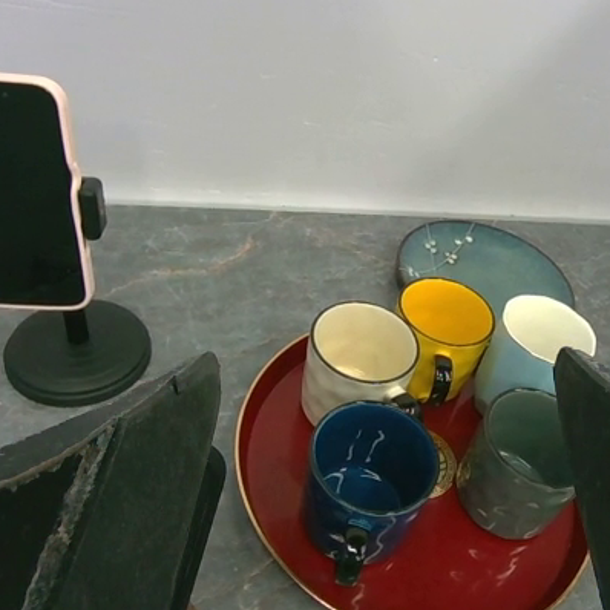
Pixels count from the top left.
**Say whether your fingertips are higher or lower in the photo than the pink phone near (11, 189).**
lower

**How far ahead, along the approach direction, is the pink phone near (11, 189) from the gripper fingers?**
19.5 cm

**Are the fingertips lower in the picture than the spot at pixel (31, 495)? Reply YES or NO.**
NO

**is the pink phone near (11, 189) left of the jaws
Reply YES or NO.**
YES

